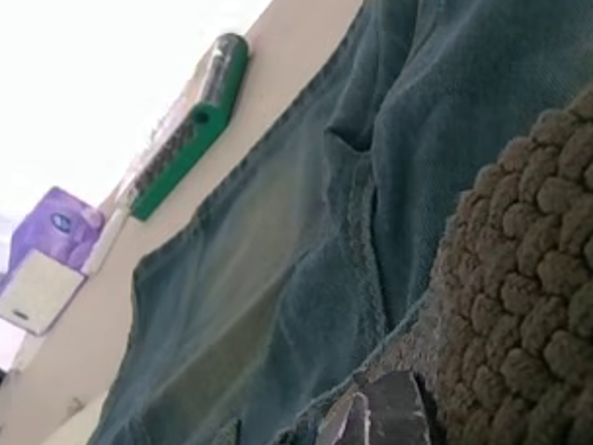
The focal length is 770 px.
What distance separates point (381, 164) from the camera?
254mm

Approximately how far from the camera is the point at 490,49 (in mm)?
245

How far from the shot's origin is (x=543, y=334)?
0.07 meters

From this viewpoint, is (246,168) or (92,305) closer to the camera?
(246,168)

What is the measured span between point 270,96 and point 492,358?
19.23 inches

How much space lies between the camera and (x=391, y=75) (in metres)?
0.33

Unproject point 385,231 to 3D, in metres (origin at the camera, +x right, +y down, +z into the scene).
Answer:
(0.028, 0.003, 0.239)

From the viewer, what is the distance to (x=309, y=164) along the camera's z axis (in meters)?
0.38

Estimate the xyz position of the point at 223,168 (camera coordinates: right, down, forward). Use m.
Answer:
(-0.049, -0.036, 0.552)

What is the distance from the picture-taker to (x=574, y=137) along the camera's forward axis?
0.07 meters

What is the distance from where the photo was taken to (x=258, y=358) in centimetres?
29.5

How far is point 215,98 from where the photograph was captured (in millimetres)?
613

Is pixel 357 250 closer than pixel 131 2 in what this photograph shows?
Yes

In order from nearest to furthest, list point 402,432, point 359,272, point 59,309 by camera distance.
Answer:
1. point 402,432
2. point 359,272
3. point 59,309

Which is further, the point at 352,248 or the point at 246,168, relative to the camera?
the point at 246,168

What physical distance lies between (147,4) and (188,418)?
0.72 metres

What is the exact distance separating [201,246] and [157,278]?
2.21 inches

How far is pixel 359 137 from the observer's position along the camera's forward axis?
29.3 centimetres

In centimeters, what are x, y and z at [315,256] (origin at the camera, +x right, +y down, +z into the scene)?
(0.7, 1.3, 28.0)

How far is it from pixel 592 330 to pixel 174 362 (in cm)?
34.1

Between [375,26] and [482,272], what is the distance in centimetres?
30.9

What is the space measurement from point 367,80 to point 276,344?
11.9 centimetres

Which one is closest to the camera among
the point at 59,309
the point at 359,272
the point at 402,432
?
the point at 402,432
